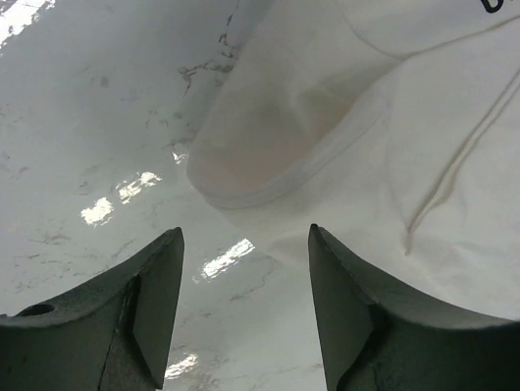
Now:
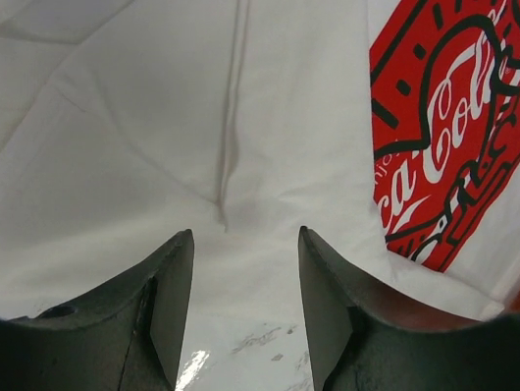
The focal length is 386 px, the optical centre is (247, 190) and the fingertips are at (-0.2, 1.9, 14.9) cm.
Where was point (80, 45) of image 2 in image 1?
[400, 65]
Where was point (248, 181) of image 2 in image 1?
[440, 219]
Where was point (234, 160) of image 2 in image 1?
[443, 198]
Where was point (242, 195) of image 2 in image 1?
[429, 229]
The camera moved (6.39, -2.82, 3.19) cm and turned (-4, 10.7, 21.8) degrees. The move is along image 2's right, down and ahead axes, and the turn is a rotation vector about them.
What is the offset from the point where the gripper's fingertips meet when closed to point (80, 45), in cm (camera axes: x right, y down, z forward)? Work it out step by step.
Match in image 1: (400, 65)
Lens distortion: small
Without the rotation = (400, 65) rotated by (4, -10.7, -21.8) degrees = (266, 7)
Disparity in x = 266 - 80 = 186 px
Pixels from centre = 266 - 247 = 19 px
Depth = (focal length * move right - pixels from centre * move ahead) / disparity = (386 * 6.39 - 19 * 3.19) / 186 = (2466.54 - 60.61) / 186 = 2405.93 / 186 = 12.9 cm
Right of the camera = (x - centre x) * depth / focal length = (80 - 247) * 12.9 / 386 = -5.6 cm
Down from the camera = (y - centre y) * depth / focal length = (45 - 190) * 12.9 / 386 = -4.8 cm
From the fingertips = (right, down, depth) - fingertips = (-5.6, -4.8, 12.9) - (-0.2, 1.9, 14.9) = (-5.4, -6.7, -2.0) cm
Would the fingertips close on that exact spot? no
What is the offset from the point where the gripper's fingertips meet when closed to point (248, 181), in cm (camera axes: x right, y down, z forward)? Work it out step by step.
Match in image 1: (440, 219)
Lens distortion: small
Without the rotation = (440, 219) rotated by (4, -10.7, -21.8) degrees = (351, 136)
Disparity in x = 351 - 248 = 103 px
Pixels from centre = 351 - 247 = 104 px
Depth = (focal length * move right - pixels from centre * move ahead) / disparity = (386 * 6.39 - 104 * 3.19) / 103 = (2466.54 - 331.76) / 103 = 2134.78 / 103 = 20.7 cm
Right of the camera = (x - centre x) * depth / focal length = (248 - 247) * 20.7 / 386 = 0.1 cm
Down from the camera = (y - centre y) * depth / focal length = (181 - 190) * 20.7 / 386 = -0.5 cm
From the fingertips = (right, down, depth) - fingertips = (0.1, -0.5, 20.7) - (-0.2, 1.9, 14.9) = (0.3, -2.4, 5.8) cm
Would the fingertips close on that exact spot? no
